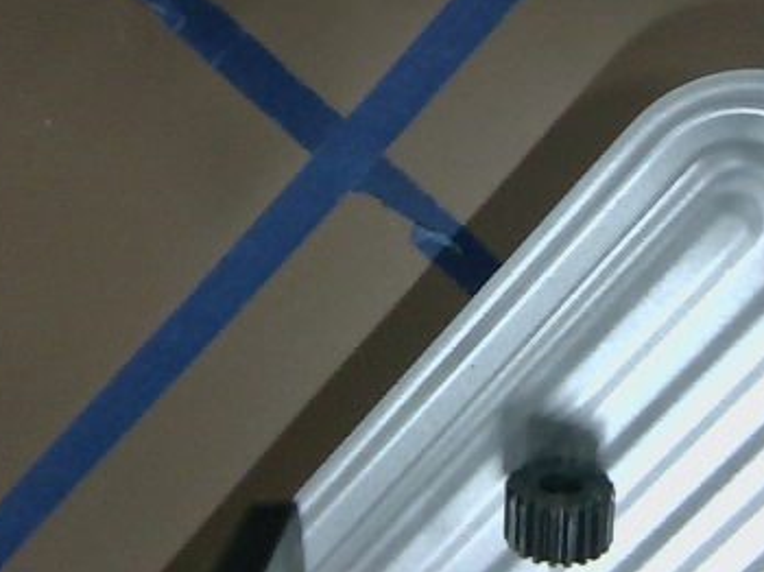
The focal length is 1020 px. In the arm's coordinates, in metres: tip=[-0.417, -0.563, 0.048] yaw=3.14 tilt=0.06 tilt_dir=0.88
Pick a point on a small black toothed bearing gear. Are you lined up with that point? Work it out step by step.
Small black toothed bearing gear: at (557, 494)
Where the gripper would land: (597, 407)
Error right in the picture ≈ -0.008 m
Error up in the picture ≈ -0.014 m
Picture right, in the arm's axes = (cos(yaw), sin(yaw)) = (cos(3.14), sin(3.14)) = (-1.000, 0.002)
Picture up, in the arm's axes = (-sin(yaw), cos(yaw)) = (-0.002, -1.000)
Move = error right * picture right + error up * picture up = -0.008 * (-1.000, 0.002) + (-0.014) * (-0.002, -1.000) = (0.008, 0.014) m
Target = tip + move = (-0.417, -0.563) + (0.008, 0.014) = (-0.409, -0.549) m
Distance to move = sqrt(0.008^2 + 0.014^2) = 0.016 m
Lined up (within 0.02 m)? 0.016 < 0.02, so yes
